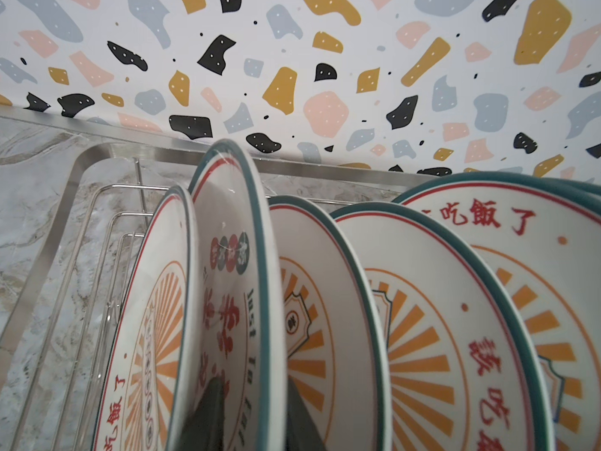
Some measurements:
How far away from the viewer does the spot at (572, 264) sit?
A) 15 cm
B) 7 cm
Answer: A)
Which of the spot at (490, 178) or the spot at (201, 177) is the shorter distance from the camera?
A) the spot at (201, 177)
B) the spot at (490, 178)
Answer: A)
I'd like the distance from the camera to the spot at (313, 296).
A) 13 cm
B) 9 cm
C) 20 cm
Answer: A)
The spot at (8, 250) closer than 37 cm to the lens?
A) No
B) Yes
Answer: B)
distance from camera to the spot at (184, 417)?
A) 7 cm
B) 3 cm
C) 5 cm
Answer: A)
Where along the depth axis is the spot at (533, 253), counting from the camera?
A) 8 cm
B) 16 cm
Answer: B)
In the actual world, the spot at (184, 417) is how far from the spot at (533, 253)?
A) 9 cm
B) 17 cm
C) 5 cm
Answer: B)
